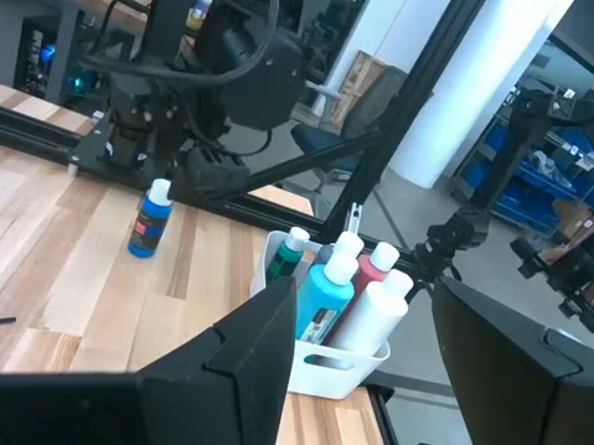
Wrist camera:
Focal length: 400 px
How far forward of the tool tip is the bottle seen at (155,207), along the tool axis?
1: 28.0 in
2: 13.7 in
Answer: 2
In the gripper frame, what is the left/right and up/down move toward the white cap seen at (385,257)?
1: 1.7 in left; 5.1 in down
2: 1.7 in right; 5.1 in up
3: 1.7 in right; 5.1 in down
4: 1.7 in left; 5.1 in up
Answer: 3
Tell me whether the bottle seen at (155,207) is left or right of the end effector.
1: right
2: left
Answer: 2
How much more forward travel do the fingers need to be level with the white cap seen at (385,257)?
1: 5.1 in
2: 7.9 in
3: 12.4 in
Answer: 3
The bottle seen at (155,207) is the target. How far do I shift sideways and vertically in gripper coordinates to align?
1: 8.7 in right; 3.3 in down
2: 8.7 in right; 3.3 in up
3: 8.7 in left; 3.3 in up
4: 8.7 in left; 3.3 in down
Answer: 4
